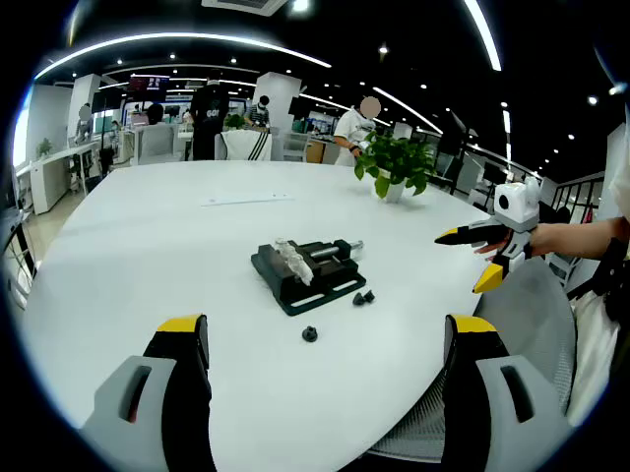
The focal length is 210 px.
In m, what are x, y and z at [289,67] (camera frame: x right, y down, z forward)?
(-0.835, -4.084, 4.024)

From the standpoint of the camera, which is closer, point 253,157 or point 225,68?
point 253,157

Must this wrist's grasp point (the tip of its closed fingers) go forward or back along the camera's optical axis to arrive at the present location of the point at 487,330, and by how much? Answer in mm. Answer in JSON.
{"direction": "back", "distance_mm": 52}

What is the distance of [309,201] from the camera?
65.9cm

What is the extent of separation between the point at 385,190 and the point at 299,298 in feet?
2.107

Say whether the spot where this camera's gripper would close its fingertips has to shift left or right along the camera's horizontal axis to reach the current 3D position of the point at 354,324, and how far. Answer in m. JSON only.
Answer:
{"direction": "right", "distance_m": 0.039}

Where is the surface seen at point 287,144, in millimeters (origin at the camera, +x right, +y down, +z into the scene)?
(-595, -1446, 3290)

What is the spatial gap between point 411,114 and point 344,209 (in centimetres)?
593.8

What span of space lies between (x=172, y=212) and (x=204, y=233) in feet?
0.462

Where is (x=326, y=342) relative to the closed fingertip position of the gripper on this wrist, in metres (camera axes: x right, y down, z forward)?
(0.000, 0.076, 0.104)

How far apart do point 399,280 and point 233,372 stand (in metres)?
0.314

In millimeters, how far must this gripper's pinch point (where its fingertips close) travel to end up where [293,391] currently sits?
113

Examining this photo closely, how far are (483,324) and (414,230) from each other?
599mm

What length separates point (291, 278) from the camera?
0.836 ft

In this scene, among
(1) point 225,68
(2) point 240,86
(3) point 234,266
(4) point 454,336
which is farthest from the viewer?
(2) point 240,86

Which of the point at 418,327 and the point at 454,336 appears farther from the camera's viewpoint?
the point at 418,327

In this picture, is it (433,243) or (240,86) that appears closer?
(433,243)

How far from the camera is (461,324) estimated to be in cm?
7.6

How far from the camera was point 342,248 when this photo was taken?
0.350 metres

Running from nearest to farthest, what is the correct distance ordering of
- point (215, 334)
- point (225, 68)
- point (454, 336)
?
point (454, 336)
point (215, 334)
point (225, 68)

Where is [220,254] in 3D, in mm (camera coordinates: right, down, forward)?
(-178, 43, 325)

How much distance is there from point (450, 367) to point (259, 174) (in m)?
0.915

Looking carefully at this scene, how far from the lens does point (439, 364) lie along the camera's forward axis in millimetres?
199

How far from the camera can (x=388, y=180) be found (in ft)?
2.546

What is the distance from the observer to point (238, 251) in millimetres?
348

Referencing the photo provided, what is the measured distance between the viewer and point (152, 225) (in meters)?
0.341

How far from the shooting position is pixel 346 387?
6.61 inches
